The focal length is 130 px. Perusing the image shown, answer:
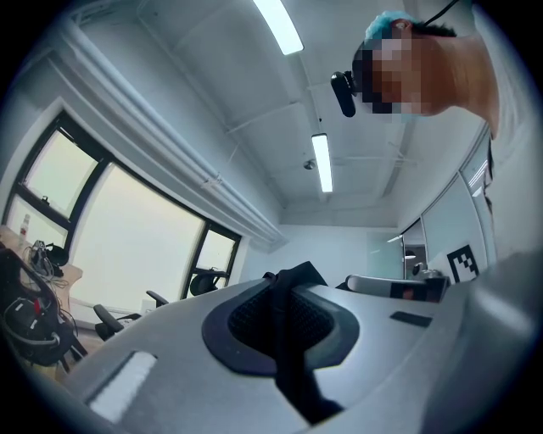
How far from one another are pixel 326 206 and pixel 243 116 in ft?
9.399

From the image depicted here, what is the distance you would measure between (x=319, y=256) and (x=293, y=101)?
2967 mm

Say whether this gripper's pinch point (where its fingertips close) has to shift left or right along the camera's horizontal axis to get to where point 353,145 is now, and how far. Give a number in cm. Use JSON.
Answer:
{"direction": "right", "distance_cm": 141.9}

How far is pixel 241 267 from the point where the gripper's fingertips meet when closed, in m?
2.590

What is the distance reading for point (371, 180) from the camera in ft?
8.232

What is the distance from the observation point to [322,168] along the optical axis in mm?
1832

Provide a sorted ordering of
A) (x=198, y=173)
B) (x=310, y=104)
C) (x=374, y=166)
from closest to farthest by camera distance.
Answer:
(x=198, y=173) < (x=310, y=104) < (x=374, y=166)

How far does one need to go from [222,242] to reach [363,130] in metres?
3.192

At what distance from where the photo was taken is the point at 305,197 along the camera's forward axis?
362.2cm

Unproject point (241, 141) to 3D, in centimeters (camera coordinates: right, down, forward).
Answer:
(-58.3, -139.5, 215.6)

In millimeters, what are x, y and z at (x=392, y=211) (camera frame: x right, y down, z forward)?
(2952, -127, 2486)

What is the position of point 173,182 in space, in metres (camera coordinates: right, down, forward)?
(-1.213, -0.417, 1.314)

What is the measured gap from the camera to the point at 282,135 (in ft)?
6.597

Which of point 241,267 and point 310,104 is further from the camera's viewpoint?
point 241,267

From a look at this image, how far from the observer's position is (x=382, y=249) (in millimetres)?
2247

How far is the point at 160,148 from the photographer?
37.20 inches

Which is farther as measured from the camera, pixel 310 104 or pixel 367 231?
pixel 367 231

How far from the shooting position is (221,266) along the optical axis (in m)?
2.328

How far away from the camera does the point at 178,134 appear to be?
2.813 feet

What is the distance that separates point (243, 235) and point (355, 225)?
103.79 inches

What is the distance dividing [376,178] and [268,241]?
121.06 inches

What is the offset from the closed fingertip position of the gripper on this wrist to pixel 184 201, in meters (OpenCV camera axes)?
(-1.219, -0.264, 1.445)

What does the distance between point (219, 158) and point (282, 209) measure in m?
2.497

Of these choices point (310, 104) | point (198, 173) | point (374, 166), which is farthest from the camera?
point (374, 166)

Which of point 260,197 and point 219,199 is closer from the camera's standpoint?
point 219,199

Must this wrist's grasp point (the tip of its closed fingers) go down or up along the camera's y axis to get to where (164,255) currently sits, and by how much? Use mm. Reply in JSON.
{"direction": "down", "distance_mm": 493}

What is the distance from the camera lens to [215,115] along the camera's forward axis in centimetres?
157.6
